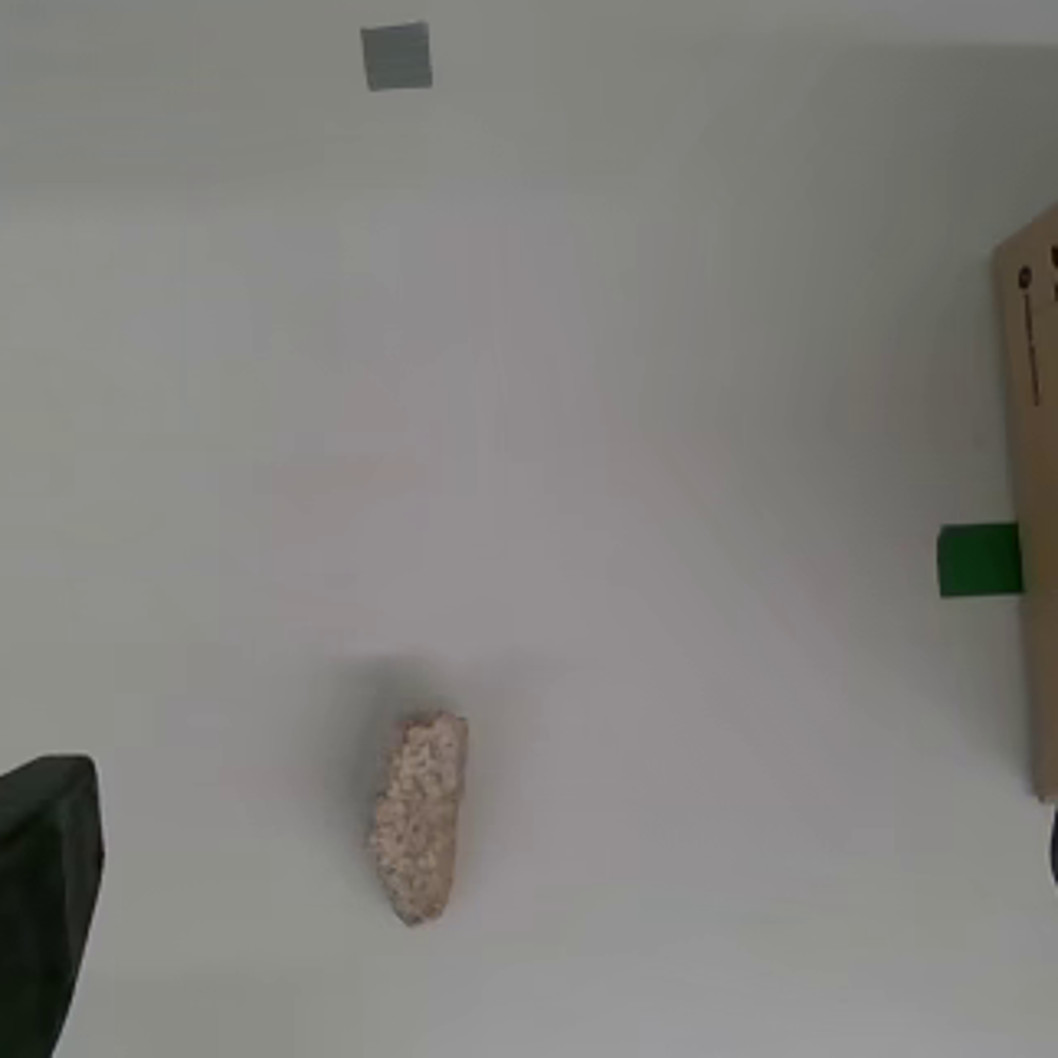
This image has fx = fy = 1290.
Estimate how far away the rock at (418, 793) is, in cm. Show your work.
True span: about 6.5 cm
Edges: (405, 921), (427, 716)
Span in the image = sqrt((427 - 405)^2 + (921 - 716)^2) = 206 px
Depth = focal length * true span / span in the image = 1290 * 6.5 / 206 = 40.7 cm
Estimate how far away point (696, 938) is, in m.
0.428
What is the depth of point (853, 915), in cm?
43.2
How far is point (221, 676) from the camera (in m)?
0.425
